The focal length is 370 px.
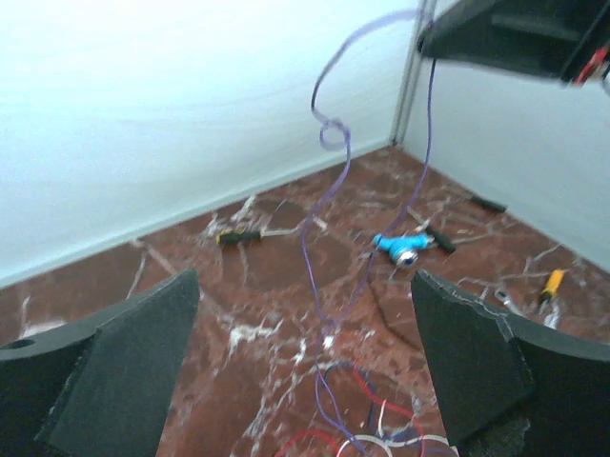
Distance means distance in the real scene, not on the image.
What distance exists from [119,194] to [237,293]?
0.280 metres

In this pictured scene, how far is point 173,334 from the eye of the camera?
12.0 centimetres

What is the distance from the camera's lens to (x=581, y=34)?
0.194 metres

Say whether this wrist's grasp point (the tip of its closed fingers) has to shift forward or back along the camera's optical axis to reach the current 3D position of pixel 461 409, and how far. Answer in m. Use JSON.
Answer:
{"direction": "back", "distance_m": 0.048}

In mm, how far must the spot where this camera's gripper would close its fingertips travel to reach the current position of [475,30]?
167

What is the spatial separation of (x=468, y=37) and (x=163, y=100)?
53.0cm

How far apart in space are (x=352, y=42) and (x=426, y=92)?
0.266 meters

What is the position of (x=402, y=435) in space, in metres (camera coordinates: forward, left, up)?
(0.459, -0.120, -0.256)

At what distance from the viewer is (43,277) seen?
0.612m

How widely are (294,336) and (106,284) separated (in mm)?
324

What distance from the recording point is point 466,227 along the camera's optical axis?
29.97 inches

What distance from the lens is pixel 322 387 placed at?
49.9 cm

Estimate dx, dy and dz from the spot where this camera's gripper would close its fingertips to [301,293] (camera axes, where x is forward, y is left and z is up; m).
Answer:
(0.466, 0.001, -0.088)

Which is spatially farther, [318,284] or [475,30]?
[318,284]

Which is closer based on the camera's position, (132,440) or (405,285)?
(132,440)

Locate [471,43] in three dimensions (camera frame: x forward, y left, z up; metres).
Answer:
(0.204, -0.091, 0.103)

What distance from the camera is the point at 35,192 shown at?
0.572 metres

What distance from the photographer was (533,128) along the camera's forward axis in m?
0.756

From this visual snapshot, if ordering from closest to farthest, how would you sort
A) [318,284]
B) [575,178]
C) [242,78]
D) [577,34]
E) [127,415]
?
[127,415] → [577,34] → [318,284] → [242,78] → [575,178]

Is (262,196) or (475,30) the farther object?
(262,196)

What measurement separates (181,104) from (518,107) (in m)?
0.667

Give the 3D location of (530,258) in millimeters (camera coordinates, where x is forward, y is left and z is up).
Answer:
(701, -425, -55)

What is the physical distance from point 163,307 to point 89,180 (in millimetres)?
600

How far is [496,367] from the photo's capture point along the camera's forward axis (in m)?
0.083

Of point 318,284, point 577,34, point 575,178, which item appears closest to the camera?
point 577,34

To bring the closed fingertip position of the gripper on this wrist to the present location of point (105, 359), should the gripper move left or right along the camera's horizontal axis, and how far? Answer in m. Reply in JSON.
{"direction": "left", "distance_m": 0.037}

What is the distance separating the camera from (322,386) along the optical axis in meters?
0.501
